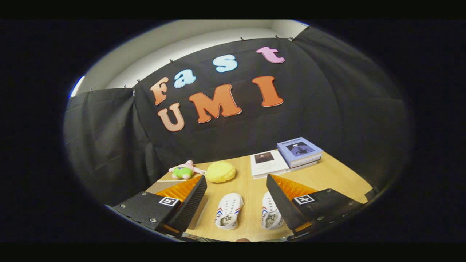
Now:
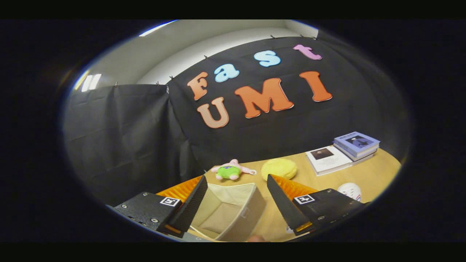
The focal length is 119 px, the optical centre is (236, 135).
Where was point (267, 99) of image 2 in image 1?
[217, 105]
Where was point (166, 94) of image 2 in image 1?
[132, 97]
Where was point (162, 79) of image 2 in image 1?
[130, 82]
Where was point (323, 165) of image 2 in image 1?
[259, 169]
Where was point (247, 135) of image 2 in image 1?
[200, 138]
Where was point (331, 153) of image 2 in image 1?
[272, 158]
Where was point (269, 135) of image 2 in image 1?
[220, 138]
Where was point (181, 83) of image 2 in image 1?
[145, 87]
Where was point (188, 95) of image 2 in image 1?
[151, 100]
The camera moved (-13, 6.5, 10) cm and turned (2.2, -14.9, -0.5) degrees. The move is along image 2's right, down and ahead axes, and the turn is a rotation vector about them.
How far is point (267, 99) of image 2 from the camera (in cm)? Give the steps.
Same point in image 1: (217, 105)
Lens distortion: too large to triangulate
Depth by eye ≈ 80.1 cm
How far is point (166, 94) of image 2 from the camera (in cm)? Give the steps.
Same point in image 1: (132, 97)
Lens distortion: too large to triangulate
Depth by eye ≈ 105.6 cm
